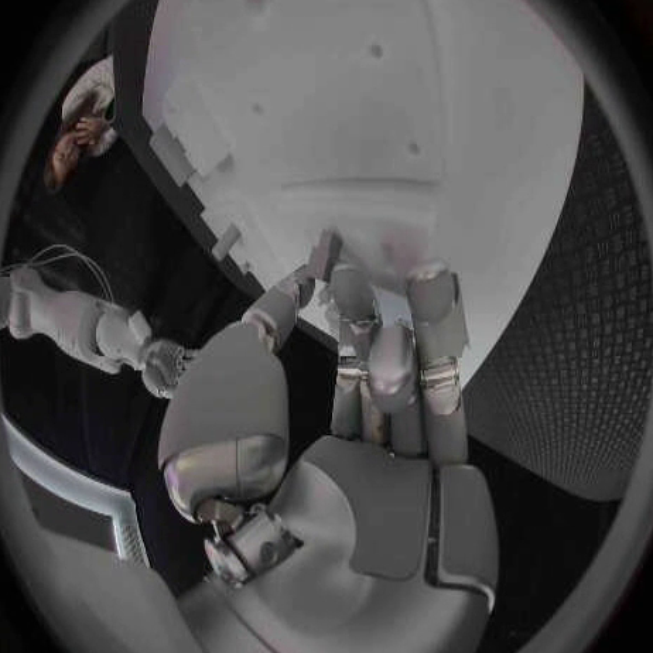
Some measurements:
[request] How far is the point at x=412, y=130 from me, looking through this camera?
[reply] 5.1 centimeters
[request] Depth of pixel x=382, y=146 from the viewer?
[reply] 6.2 centimeters
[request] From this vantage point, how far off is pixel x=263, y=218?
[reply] 16.8 centimeters
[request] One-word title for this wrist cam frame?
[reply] Grasping
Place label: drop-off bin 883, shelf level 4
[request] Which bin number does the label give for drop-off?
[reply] The label gives bin 883.
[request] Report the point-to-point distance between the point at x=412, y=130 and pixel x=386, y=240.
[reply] 5.0 centimeters
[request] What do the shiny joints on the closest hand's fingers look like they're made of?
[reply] They look like polished metal.
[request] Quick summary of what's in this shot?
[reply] A gray robotic hand reaches toward a pale surface with small blocks on it, with another robot arm and part of a person off to the left.
